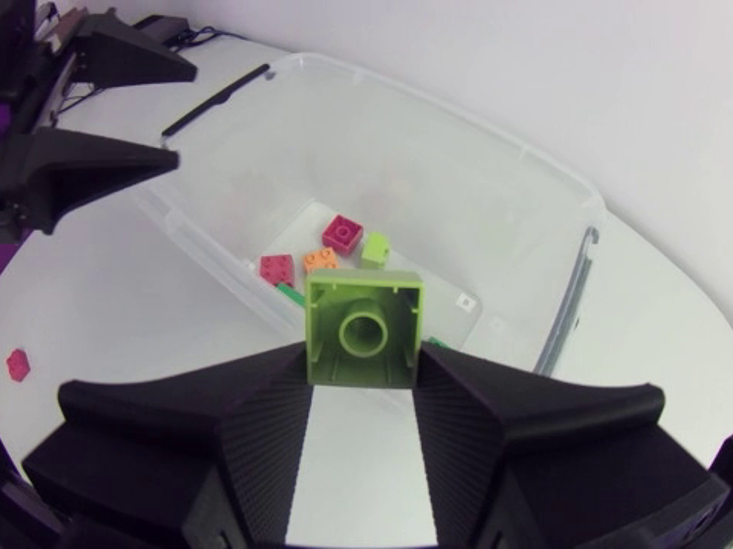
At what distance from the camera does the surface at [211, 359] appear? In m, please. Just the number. 0.311
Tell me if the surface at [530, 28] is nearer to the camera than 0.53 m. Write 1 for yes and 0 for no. 1
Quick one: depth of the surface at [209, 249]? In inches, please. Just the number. 6.6
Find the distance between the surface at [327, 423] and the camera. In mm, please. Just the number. 291
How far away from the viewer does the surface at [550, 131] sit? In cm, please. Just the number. 41.1
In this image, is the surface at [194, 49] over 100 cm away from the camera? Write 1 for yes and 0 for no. 0
